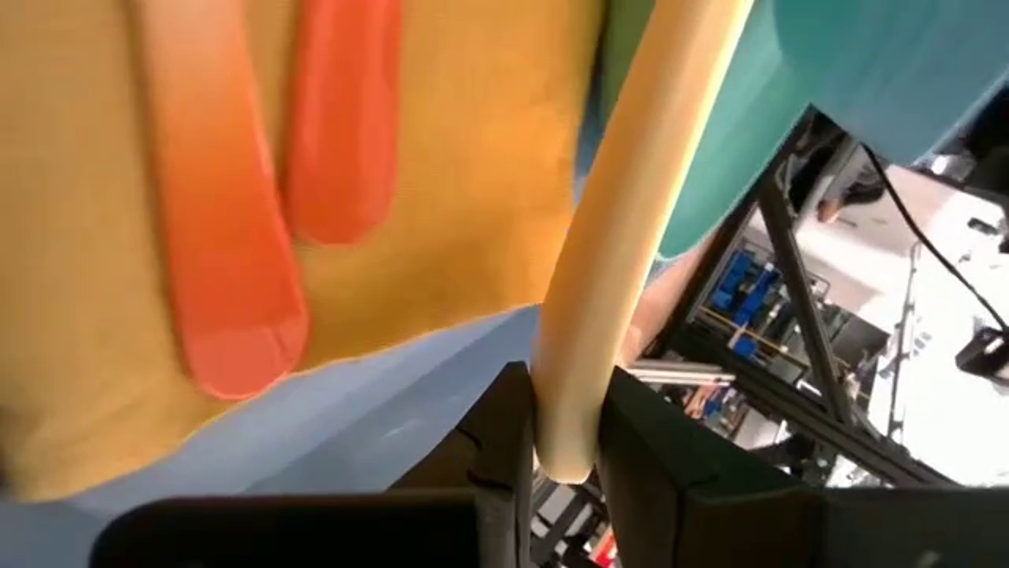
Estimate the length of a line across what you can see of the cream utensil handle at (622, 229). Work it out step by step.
Real span: about 1.4 cm
Edge pixels: (575, 213), (660, 243)
Span in pixels = sqrt((660 - 575)^2 + (243 - 213)^2) = 90 px
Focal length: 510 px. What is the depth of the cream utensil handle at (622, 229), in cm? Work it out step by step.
Depth = focal length * real span / span in pixels = 510 * 1.4 / 90 = 7.9 cm
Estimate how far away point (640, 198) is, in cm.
7.9
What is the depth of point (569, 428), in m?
0.088
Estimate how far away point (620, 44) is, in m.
0.125
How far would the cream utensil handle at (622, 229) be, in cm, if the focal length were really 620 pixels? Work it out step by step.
Depth = focal length * real span / span in pixels = 620 * 1.4 / 90 = 9.6 cm
